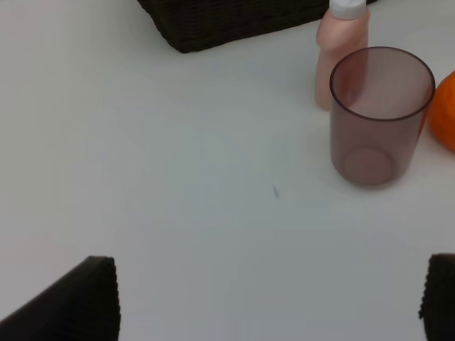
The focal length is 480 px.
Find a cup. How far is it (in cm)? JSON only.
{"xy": [383, 86], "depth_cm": 37.8}
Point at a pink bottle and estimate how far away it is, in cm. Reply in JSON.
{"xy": [342, 35], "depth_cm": 38.7}
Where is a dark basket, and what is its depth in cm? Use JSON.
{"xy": [204, 3], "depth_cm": 45.8}
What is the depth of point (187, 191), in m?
0.409
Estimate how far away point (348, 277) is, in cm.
35.9
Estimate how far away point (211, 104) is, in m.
0.463
